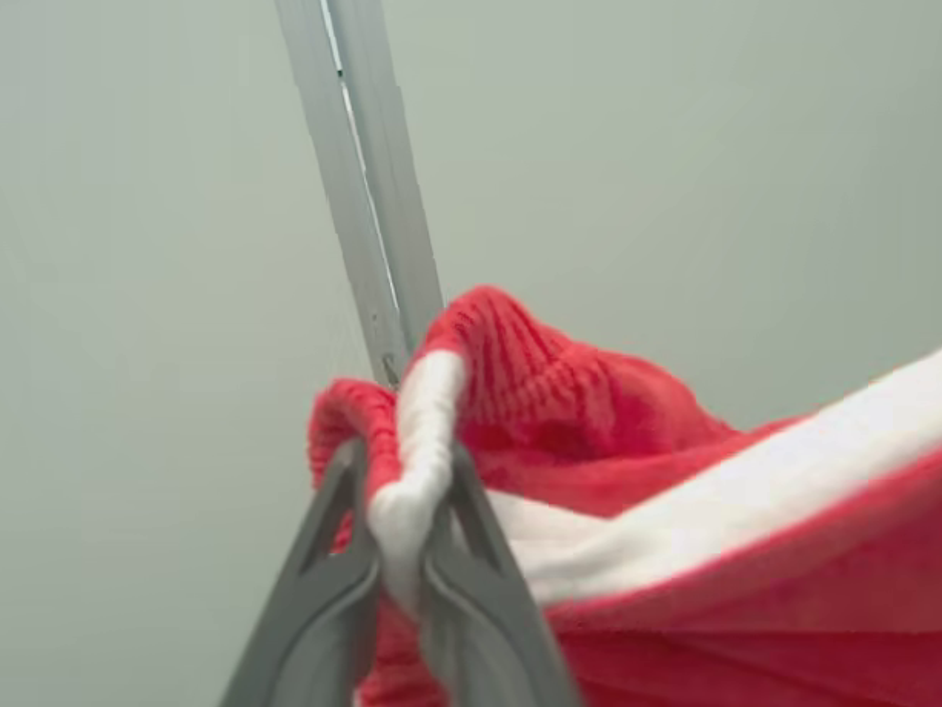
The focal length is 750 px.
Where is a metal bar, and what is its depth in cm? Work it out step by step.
Pixel: (380, 148)
Endpoints: (312, 139), (403, 116)
Size in the image = √((403 - 312)² + (139 - 116)²) = 94 px
Real size ≈ 7.4 cm
Distance from the camera = focal length · real size / size in the image = 750 · 7.4 / 94 = 59.0 cm
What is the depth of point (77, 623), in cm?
61.7
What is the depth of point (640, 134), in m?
0.65
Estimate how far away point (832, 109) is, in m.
0.70
